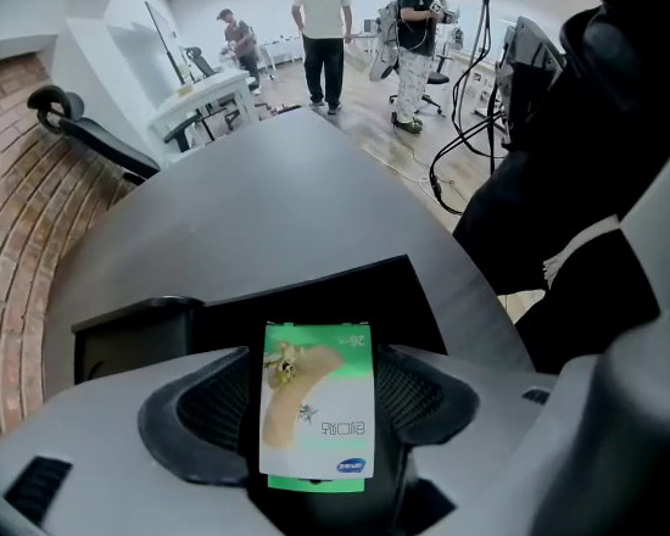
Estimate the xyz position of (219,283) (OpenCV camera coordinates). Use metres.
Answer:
(-0.116, 0.017, 0.165)

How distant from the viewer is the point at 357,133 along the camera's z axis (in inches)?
59.99

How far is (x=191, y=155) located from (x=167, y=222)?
0.605 feet

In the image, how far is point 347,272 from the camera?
0.327 feet

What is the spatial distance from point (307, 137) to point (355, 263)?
0.240 meters

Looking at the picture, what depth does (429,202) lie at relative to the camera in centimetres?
116.7

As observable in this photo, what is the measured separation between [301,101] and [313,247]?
9.566 ft

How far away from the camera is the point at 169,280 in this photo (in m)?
0.166

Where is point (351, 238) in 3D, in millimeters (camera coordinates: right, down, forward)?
(17, -30, 182)

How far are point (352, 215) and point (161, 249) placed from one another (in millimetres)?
251

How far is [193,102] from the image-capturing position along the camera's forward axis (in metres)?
0.582

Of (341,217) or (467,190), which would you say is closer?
(341,217)

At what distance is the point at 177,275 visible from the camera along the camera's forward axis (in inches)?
6.61

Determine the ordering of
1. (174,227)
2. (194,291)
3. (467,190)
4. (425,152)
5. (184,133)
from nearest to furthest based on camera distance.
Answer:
(194,291) → (174,227) → (184,133) → (467,190) → (425,152)

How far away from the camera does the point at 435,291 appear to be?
0.519ft

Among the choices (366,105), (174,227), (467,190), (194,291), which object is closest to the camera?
(194,291)

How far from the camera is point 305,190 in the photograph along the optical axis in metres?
0.210

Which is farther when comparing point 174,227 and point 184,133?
point 184,133

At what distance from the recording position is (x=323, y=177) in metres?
0.219

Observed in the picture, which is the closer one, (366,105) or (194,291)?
(194,291)

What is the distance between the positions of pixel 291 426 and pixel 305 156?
11.53 inches

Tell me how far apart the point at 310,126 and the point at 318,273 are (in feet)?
0.937

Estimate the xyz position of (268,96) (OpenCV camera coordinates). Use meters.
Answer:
(-1.021, -2.779, 2.160)
